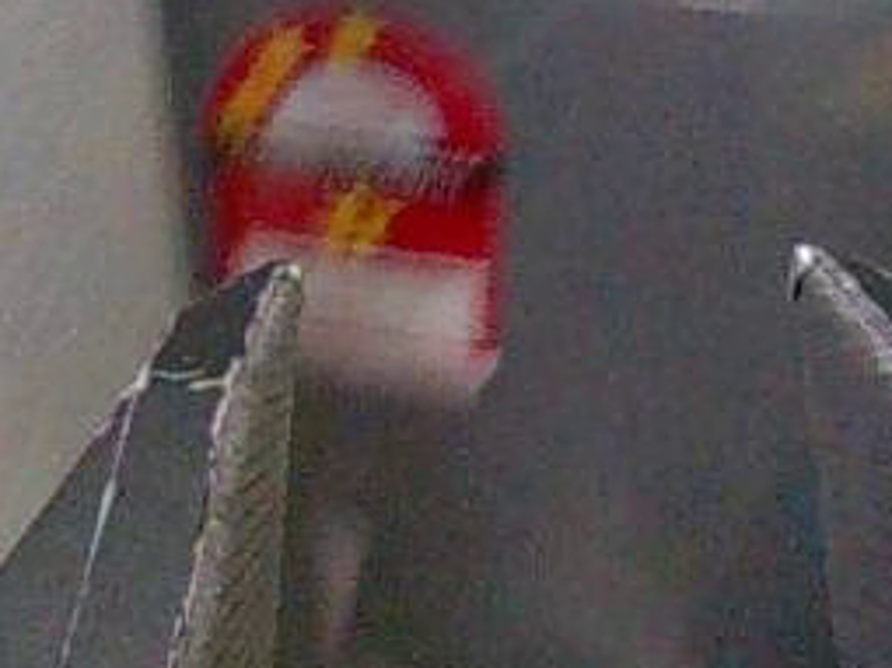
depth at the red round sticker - 363 millimeters.
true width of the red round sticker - 79 millimeters.
